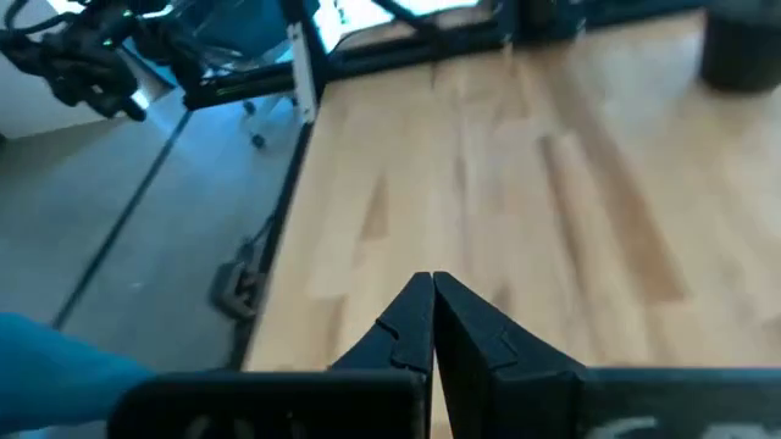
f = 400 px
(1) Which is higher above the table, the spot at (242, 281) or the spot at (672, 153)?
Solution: spot at (242, 281)
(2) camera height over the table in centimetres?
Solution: 34.4
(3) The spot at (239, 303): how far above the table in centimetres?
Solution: 3.8
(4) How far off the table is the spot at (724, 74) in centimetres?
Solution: 2.8
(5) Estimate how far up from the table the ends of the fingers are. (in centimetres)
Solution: 24.8
